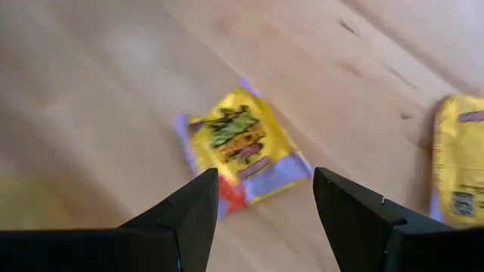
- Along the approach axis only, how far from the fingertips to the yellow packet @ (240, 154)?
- 5.9 cm.
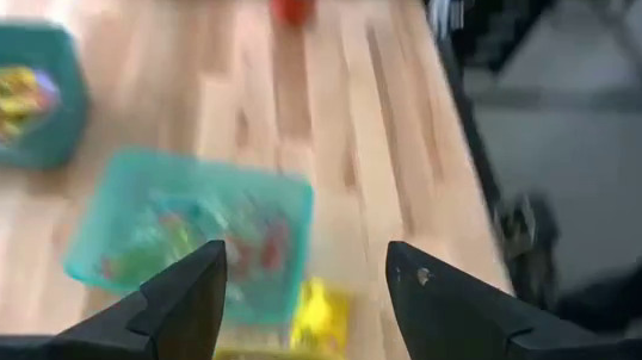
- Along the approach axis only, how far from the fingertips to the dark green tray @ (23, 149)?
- 25.5 cm.
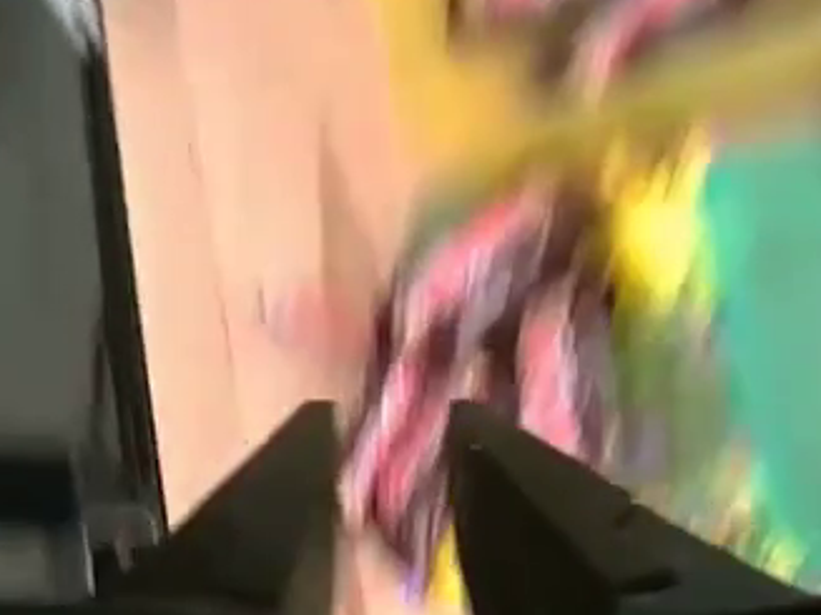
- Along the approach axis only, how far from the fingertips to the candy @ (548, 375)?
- 15.3 cm.
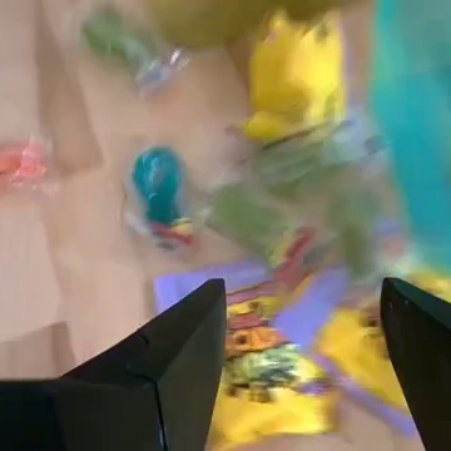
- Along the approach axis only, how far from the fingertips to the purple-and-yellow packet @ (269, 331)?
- 5.9 cm.
